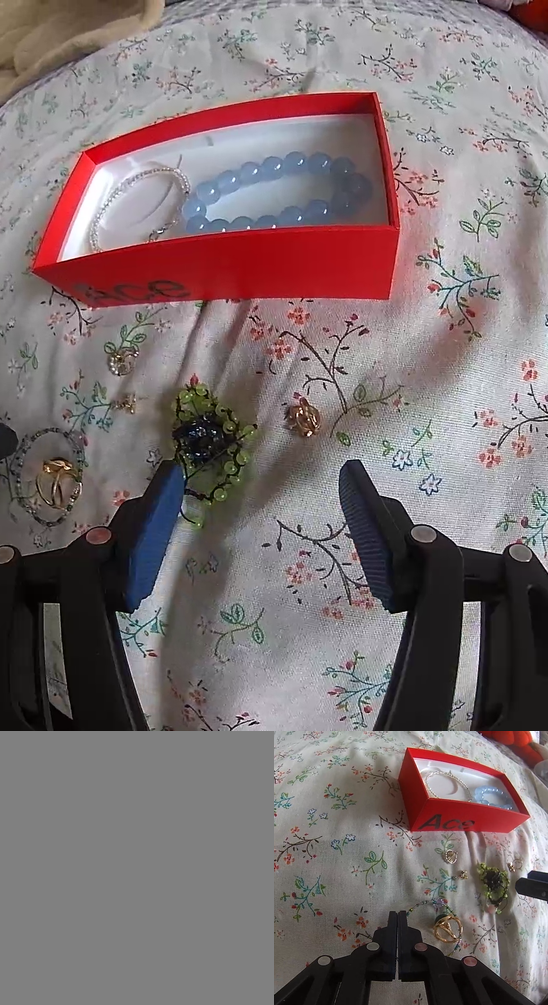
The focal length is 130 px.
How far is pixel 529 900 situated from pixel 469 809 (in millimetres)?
175

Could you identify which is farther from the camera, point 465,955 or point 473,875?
point 473,875

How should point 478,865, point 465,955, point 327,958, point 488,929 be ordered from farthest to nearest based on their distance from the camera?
point 478,865, point 488,929, point 465,955, point 327,958

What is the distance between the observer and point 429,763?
0.556 feet

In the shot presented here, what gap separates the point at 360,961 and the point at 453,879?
129 millimetres

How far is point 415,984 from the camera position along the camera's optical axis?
111mm

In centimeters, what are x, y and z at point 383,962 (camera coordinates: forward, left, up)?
(6.8, 1.3, -4.9)

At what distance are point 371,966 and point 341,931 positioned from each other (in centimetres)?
6.0

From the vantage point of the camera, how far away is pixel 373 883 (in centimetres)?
13.7

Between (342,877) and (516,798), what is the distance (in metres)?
0.272

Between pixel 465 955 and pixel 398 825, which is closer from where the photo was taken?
pixel 465 955

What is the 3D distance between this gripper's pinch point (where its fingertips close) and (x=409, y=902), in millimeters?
17

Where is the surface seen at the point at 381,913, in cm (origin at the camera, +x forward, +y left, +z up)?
(13.0, 2.6, -4.0)

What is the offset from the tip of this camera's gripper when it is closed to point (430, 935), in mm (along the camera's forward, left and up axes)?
(6, -29, -24)

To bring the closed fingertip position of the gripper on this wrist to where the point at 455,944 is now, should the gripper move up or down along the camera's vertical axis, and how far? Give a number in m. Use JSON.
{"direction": "down", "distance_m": 0.037}

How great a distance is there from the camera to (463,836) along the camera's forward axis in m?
0.194

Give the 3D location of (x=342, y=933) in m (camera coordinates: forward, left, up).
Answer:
(0.111, 0.057, -0.055)

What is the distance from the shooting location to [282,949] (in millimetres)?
84

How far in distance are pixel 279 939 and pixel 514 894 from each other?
0.277 m

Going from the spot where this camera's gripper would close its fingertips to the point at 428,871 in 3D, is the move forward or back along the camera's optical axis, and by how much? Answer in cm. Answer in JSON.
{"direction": "forward", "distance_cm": 3.1}

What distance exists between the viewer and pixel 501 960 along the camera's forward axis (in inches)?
5.66

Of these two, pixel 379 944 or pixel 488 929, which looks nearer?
pixel 379 944

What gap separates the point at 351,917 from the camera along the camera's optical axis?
4.71 inches

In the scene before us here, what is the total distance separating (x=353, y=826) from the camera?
0.145 meters

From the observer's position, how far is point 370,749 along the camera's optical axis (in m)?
0.212

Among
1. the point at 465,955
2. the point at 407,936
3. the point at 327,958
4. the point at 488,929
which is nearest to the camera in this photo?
the point at 327,958

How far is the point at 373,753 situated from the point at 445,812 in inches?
6.92
